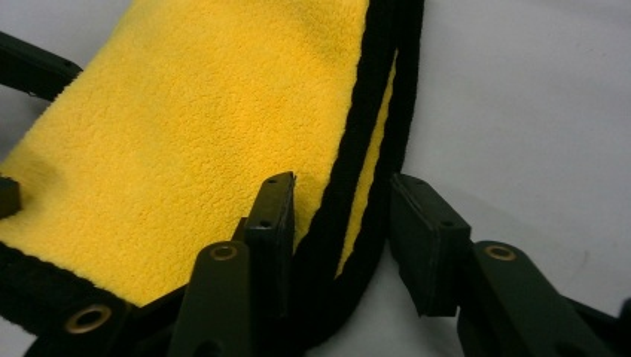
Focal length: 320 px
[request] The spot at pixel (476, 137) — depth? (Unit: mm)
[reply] 124 millimetres
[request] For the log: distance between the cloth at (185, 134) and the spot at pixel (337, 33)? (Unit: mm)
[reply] 72 millimetres
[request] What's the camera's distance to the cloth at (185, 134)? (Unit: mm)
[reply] 117 millimetres
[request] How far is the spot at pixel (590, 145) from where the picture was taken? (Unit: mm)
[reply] 115 millimetres
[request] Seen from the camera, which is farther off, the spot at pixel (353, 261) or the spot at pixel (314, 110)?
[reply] The spot at pixel (314, 110)
